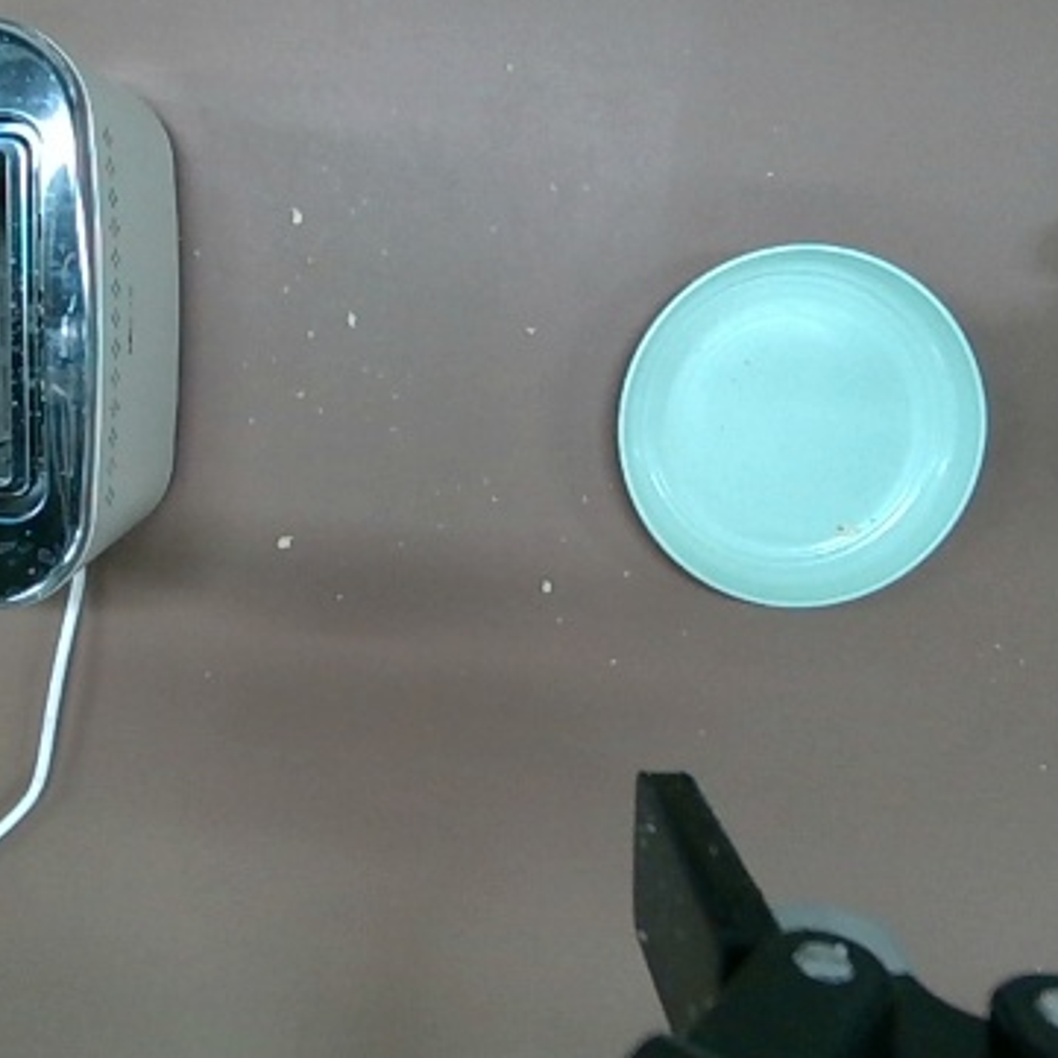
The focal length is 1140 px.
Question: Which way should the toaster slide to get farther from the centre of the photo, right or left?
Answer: left

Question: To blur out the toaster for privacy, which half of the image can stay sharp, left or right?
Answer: right

